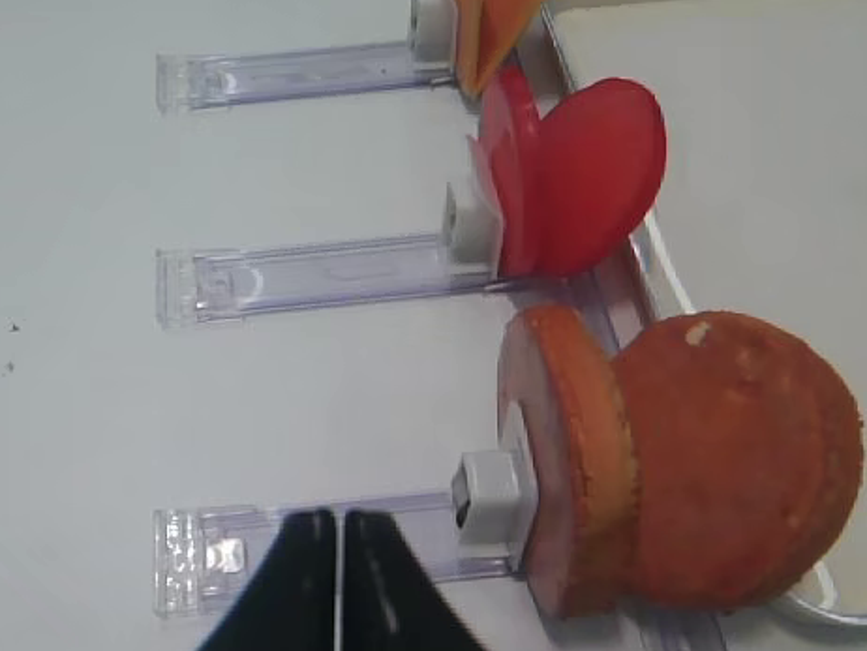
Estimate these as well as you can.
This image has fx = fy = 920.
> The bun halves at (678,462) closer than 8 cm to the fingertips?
No.
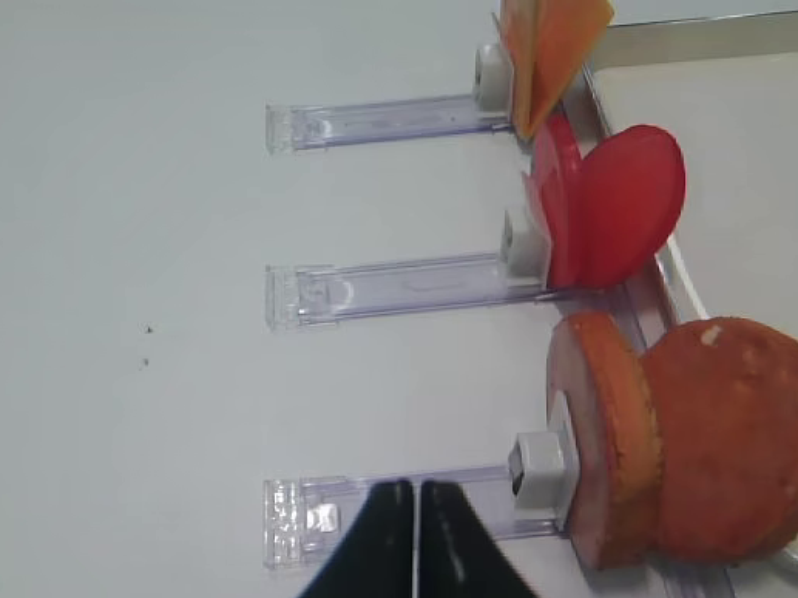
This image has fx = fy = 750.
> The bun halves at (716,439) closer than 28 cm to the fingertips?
Yes.
